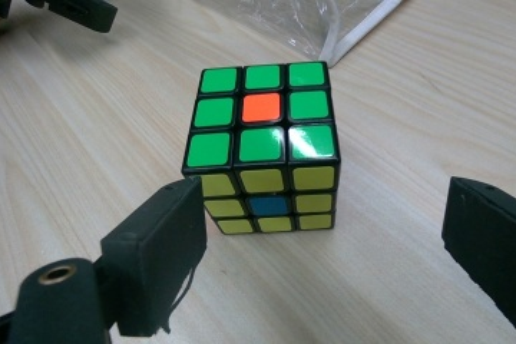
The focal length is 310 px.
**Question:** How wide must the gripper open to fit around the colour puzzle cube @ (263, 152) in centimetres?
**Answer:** 5.5

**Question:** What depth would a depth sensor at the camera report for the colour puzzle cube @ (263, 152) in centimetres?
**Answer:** 11.1

